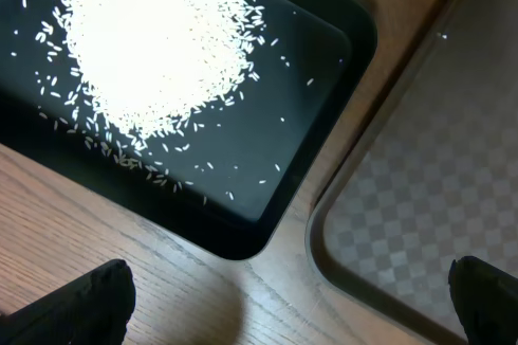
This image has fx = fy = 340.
Q: how far are the fingertips from the black tray near (320, 23)? Answer: Around 7.9 inches
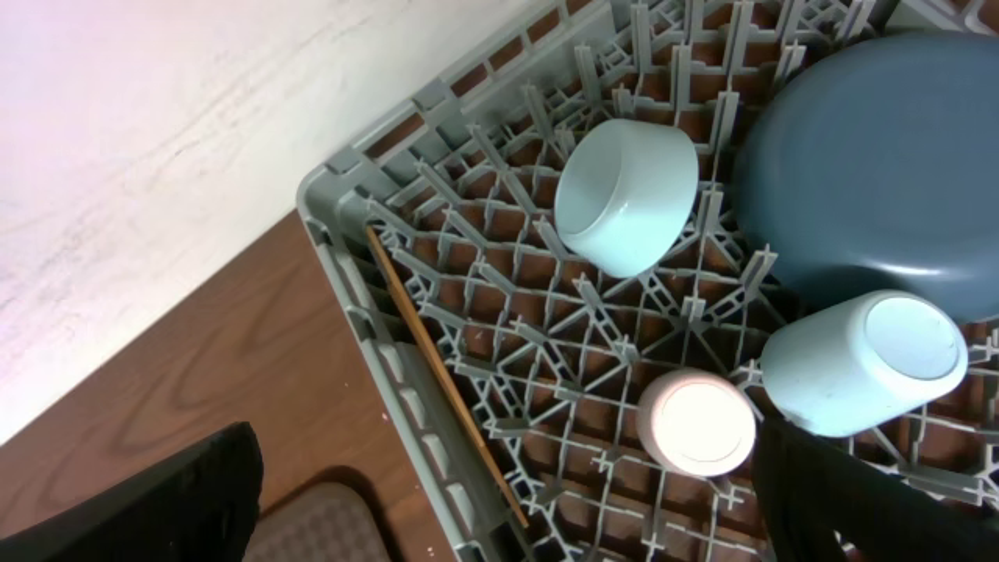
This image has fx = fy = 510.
Q: how far are the fingertips from the grey rack near (445, 178)? Answer: Around 16.7 inches
